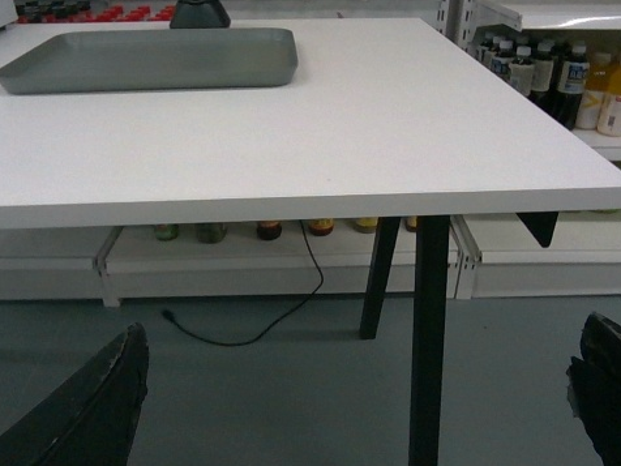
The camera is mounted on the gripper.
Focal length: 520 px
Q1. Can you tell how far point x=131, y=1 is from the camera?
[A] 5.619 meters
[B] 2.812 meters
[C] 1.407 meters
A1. [C] 1.407 meters

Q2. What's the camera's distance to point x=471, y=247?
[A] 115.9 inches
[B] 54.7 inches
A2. [B] 54.7 inches

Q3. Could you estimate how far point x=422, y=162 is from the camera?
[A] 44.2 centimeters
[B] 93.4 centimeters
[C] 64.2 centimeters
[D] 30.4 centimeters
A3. [A] 44.2 centimeters

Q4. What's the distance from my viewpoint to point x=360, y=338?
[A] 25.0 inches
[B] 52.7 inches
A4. [B] 52.7 inches

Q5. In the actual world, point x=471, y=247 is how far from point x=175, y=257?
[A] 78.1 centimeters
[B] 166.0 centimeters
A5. [A] 78.1 centimeters

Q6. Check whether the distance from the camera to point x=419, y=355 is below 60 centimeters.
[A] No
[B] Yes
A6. [A] No

